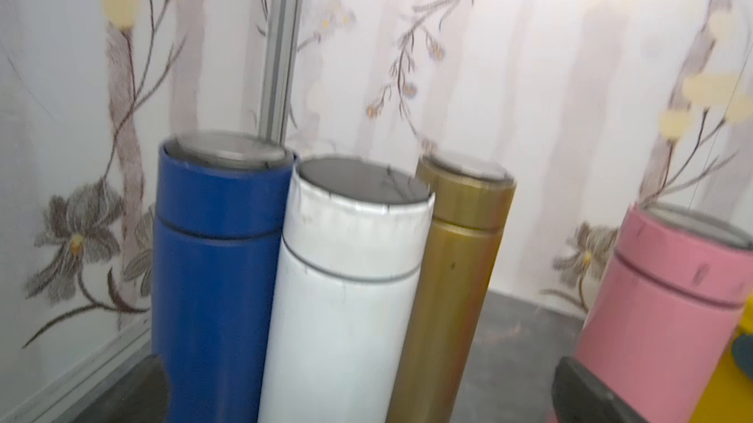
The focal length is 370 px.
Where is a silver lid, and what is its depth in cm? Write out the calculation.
Position in the image: (463, 164)
Edges: (430, 156), (511, 177)
Size in the image = √((511 − 430)² + (177 − 156)²) = 84 px
True size ≈ 5.0 cm
Depth = focal length × true size / size in the image = 370 × 5.0 / 84 = 22.0 cm
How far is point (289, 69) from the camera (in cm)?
55.8
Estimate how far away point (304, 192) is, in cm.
14.1
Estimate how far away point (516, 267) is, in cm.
55.0
